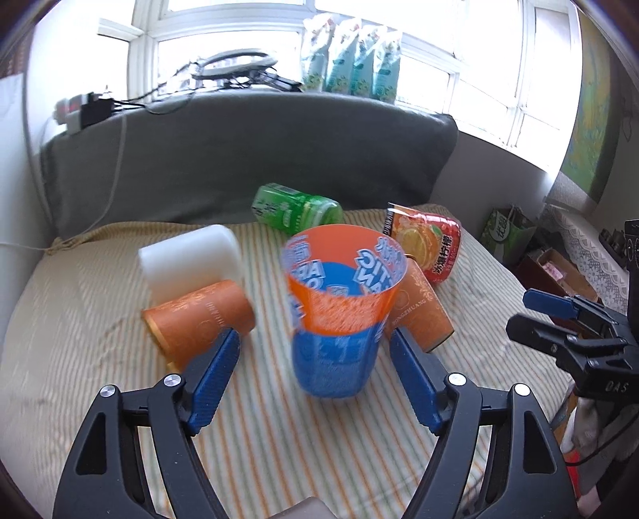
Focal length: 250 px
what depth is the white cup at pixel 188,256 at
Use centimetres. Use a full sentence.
The white cup at pixel 188,256 is at a depth of 20.1 cm.
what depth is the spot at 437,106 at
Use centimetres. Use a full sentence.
The spot at 437,106 is at a depth of 109.7 cm.
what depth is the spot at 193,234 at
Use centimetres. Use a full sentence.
The spot at 193,234 is at a depth of 21.8 cm.
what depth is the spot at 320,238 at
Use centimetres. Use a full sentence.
The spot at 320,238 is at a depth of 14.9 cm.
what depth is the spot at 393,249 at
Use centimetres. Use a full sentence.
The spot at 393,249 is at a depth of 13.2 cm.
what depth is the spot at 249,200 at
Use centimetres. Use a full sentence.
The spot at 249,200 is at a depth of 39.5 cm.
